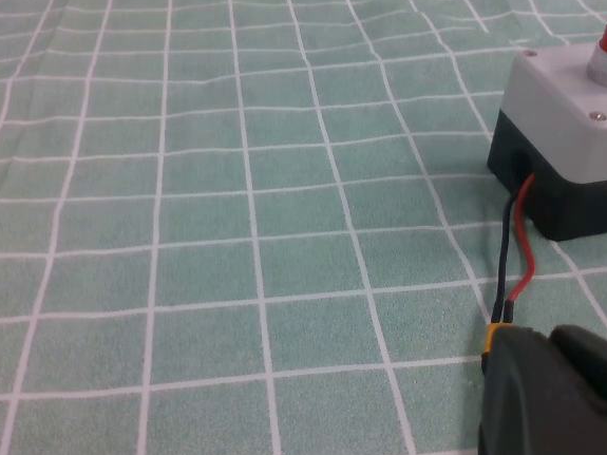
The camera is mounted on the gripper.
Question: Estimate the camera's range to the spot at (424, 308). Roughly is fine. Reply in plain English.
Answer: The distance between the lens and the spot at (424, 308) is 28 cm.

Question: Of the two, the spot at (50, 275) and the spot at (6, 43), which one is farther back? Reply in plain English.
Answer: Of the spot at (50, 275) and the spot at (6, 43), the one with the larger depth is the spot at (6, 43).

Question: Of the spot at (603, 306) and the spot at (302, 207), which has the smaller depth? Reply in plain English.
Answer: For the spot at (603, 306) versus the spot at (302, 207), closer to the camera is the spot at (603, 306).

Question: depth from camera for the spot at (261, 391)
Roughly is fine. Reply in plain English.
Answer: The camera depth at the spot at (261, 391) is 25 cm.

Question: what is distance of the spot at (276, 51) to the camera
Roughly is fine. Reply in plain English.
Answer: As far as I can tell, the spot at (276, 51) is 46 cm from the camera.

